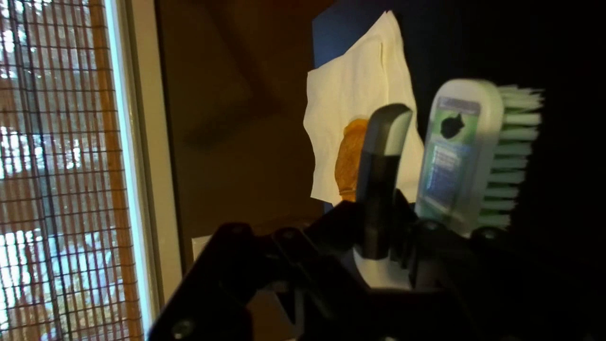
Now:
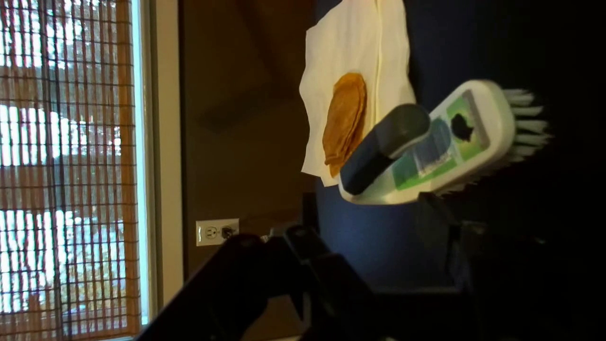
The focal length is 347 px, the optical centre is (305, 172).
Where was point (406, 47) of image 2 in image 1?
[413, 106]
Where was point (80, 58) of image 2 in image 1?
[60, 87]
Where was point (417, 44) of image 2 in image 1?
[424, 106]
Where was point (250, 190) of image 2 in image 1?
[242, 203]
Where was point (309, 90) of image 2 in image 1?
[315, 125]
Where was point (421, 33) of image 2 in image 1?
[427, 98]
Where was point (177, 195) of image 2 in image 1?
[172, 215]
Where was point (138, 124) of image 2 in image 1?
[126, 149]
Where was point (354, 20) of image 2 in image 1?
[360, 74]
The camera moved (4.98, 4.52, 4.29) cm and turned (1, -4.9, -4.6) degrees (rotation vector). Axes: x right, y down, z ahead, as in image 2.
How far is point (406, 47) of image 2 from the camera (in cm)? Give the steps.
In image 1: (413, 106)
Lens distortion: small
Without the rotation = (413, 106) rotated by (-1, 4.9, 4.6) degrees = (451, 121)
Parallax in y = 121 - 47 = 74 px
Pixels from centre = 121 - 172 = -51 px
Depth = (focal length · move down - pixels from centre · move ahead) / parallax = (347 · 4.52 - (-51) · 4.29) / 74 = (1568.44 - (-218.79)) / 74 = 1787.23 / 74 = 24.2 cm
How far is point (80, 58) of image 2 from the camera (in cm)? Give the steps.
In image 1: (60, 87)
Lens distortion: small
Without the rotation = (60, 87) rotated by (-1, 4.9, 4.6) degrees = (110, 81)
Parallax in x = 110 - 80 = 30 px
Pixels from centre = 110 - 305 = -195 px
Depth = (focal length · move right - pixels from centre · move ahead) / parallax = (347 · 4.98 - (-195) · 4.29) / 30 = (1728.06 - (-836.55)) / 30 = 2564.61 / 30 = 85.5 cm
